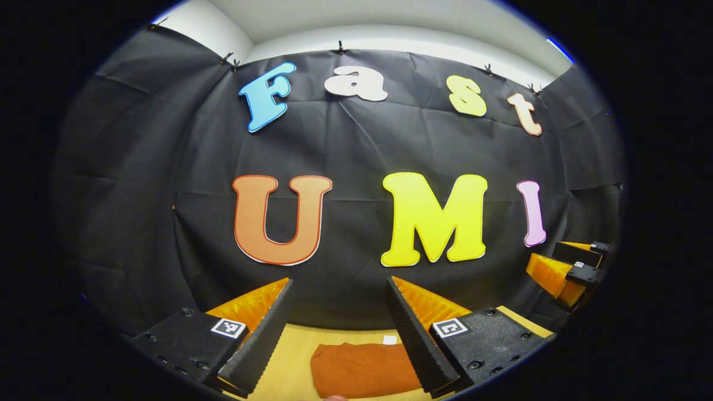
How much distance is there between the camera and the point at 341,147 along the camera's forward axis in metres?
0.605

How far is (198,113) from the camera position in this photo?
54.9cm

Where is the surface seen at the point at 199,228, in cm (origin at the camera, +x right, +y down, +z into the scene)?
(-54.5, 11.2, 50.2)

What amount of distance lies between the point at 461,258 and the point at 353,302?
1.202 ft

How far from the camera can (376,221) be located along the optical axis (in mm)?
557

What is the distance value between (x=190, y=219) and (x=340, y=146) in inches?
24.18

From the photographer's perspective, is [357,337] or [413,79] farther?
[413,79]

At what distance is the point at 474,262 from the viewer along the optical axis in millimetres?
515

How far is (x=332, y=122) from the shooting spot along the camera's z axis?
609 mm

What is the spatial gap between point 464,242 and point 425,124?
47.8 cm

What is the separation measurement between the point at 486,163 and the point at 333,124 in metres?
0.577

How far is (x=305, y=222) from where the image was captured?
1.835 feet

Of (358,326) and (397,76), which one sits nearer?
(358,326)

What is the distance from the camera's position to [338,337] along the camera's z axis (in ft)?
1.572

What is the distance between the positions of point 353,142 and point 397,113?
0.711 ft

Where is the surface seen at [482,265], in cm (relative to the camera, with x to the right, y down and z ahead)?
(42.6, 24.5, 51.1)

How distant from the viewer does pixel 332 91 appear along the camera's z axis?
0.614 meters

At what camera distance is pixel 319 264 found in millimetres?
534

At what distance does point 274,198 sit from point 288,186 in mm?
62

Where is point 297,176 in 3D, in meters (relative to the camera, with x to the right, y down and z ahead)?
(-0.188, -0.085, 0.588)
